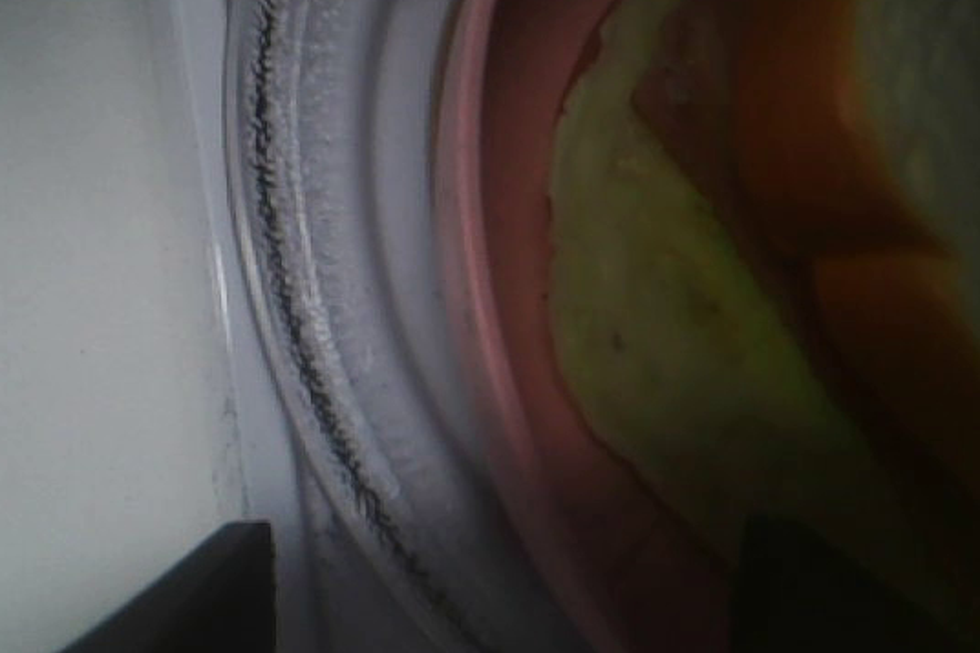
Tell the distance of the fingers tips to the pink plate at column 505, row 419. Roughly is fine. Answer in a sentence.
I estimate 22 millimeters.

